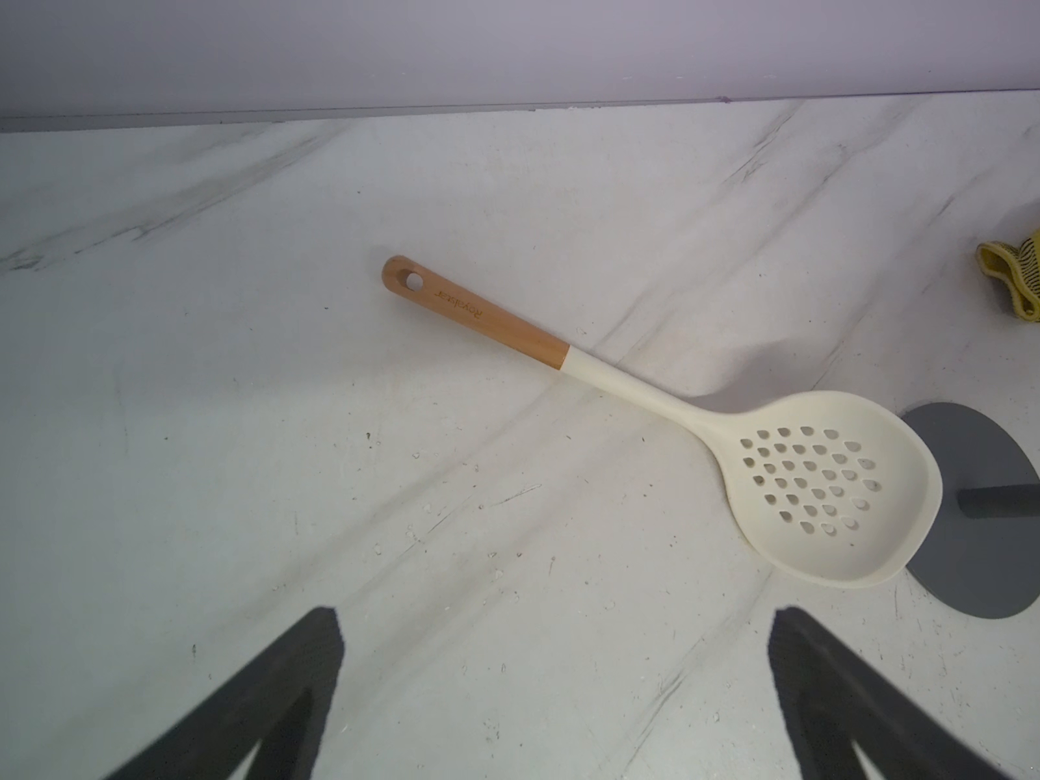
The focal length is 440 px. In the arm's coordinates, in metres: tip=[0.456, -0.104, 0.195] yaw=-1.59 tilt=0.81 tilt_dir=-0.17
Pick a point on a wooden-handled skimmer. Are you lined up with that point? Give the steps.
Wooden-handled skimmer: at (825, 486)
Where the gripper would land, going straight down: (517, 577)
Gap right in the image ≈ 0.193 m
Gap up in the image ≈ 0.048 m
Image right, in the arm's axes = (cos(yaw), sin(yaw)) = (cos(-1.59), sin(-1.59)) = (-0.019, -1.000)
Image up, in the arm's axes = (-sin(yaw), cos(yaw)) = (1.000, -0.019)
Move = gap right × image right + gap up × image up = 0.193 × (-0.019, -1.000) + 0.048 × (1.000, -0.019) = (0.044, -0.194) m
New position = tip + move = (0.456, -0.104) + (0.044, -0.194) = (0.500, -0.298) m
Distance to move = √(0.044² + (-0.194)²) = 0.199 m
Lined up (within 0.02 m)? 0.199 ≥ 0.02, so no
